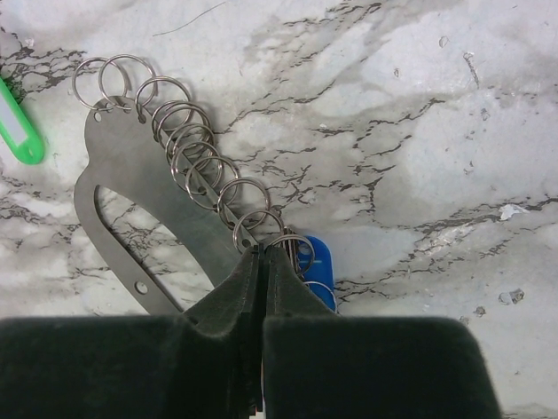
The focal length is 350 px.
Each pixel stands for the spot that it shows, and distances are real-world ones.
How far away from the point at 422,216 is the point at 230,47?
0.11 meters

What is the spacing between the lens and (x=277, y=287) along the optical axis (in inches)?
3.83

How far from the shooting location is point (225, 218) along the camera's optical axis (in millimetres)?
159

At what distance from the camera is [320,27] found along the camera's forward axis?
13.4 centimetres

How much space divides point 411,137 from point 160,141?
10.8cm

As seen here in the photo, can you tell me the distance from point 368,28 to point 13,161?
0.19 meters

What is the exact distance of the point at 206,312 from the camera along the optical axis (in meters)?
0.08

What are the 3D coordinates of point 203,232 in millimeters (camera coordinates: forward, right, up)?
(165, -36, -11)

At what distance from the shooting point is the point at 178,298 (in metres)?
0.18

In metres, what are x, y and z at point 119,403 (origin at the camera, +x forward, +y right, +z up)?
(0.028, -0.013, -0.016)

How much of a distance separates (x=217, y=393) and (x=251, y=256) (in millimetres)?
79

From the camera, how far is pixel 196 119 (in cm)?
15.4

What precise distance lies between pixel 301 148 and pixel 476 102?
2.71 inches

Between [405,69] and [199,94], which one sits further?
[199,94]

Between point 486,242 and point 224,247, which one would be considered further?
point 224,247

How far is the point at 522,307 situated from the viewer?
142 mm

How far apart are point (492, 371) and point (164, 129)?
0.18 m

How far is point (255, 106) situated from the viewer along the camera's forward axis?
0.15m

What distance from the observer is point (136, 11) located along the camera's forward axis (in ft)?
0.49

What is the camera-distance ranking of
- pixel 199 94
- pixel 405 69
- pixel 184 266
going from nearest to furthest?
1. pixel 405 69
2. pixel 199 94
3. pixel 184 266

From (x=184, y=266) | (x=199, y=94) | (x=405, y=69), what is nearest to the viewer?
(x=405, y=69)

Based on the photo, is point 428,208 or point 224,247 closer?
point 428,208

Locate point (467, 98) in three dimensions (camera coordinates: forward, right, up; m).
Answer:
(0.128, 0.070, 0.041)
